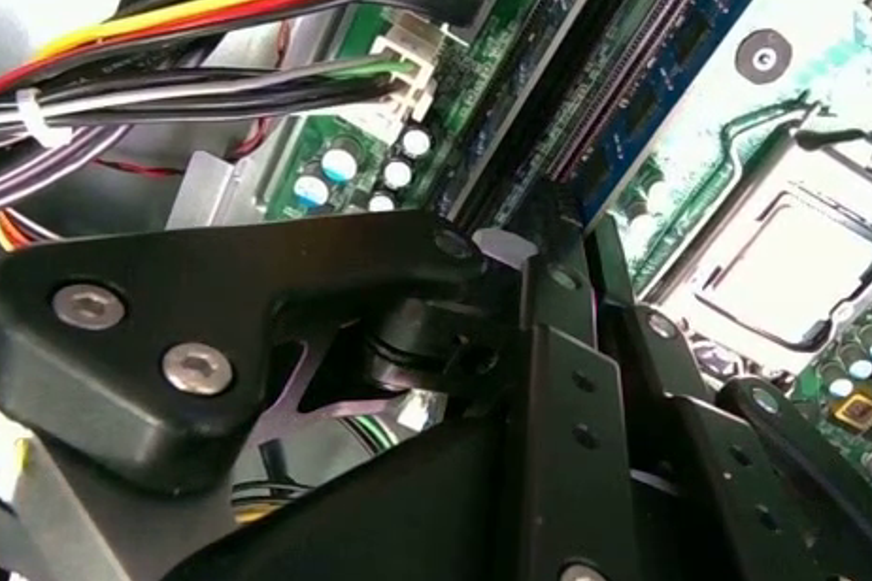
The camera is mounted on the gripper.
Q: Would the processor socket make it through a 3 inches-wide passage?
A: Yes
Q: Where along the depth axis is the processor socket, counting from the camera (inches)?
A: 7.0
